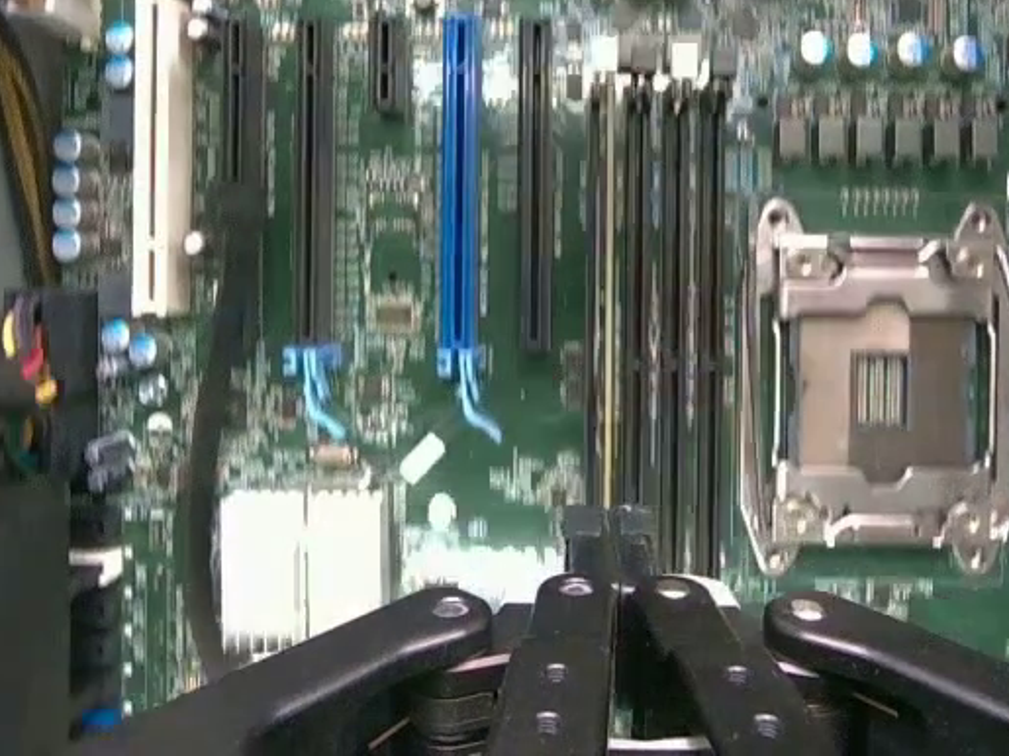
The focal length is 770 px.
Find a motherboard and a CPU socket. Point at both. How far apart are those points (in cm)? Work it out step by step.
Motherboard: at (645, 173), depth ≈ 21.2 cm
CPU socket: at (880, 339), depth ≈ 21.1 cm
Difference in the image plane ≈ 7.9 cm
Depth difference = 21.2 - 21.1 = 0.1 cm
Total distance = √(difference in the image plane² + depth difference²) = √(7.9² + 0.1²) = 7.9 cm
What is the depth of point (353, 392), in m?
0.217
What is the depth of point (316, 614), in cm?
20.9
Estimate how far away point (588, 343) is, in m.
0.214
